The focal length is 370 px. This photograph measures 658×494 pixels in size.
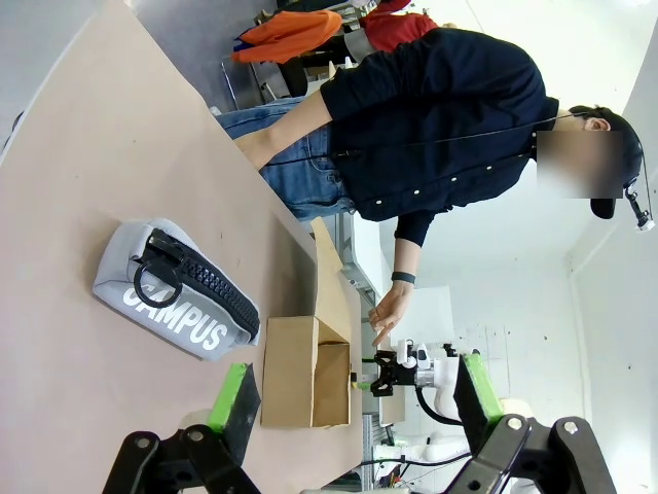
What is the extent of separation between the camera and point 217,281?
341 millimetres

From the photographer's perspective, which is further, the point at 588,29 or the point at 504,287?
the point at 504,287

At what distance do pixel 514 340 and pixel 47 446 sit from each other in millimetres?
3592

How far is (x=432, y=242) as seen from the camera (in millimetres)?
3138

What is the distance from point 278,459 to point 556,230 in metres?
3.05

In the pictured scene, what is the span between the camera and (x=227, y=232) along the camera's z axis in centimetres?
53.3

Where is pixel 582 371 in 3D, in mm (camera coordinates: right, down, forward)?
(2374, 1111, 2810)

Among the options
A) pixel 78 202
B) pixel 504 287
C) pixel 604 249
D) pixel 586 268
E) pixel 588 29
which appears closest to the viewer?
pixel 78 202

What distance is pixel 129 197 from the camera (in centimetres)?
34.9

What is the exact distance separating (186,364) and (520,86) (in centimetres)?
77.5

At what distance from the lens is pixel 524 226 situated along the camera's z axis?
2.82 metres

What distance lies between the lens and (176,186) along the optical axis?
0.43m

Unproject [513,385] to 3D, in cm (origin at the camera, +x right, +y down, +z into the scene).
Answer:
(169.4, 122.3, 299.9)

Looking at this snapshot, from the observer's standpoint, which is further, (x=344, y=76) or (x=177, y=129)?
(x=344, y=76)

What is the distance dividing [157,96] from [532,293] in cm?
361.6

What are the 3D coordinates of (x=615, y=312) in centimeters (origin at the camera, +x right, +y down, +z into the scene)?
(227.8, 47.6, 232.7)

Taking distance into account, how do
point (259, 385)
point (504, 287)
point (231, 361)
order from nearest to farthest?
point (231, 361)
point (259, 385)
point (504, 287)

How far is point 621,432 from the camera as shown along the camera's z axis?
2019 millimetres

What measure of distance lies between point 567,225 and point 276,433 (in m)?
3.04

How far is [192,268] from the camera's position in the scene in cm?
31.0

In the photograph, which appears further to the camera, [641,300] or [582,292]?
[582,292]

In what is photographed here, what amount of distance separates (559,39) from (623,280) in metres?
1.80

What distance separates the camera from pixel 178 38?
4.853 ft
